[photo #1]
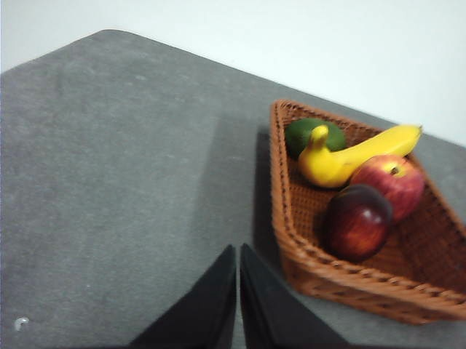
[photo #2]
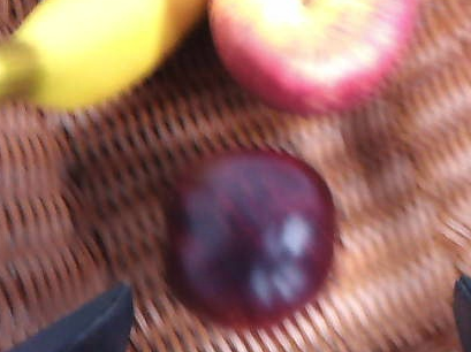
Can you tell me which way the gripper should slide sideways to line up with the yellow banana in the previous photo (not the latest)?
Right.
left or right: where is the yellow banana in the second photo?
Left.
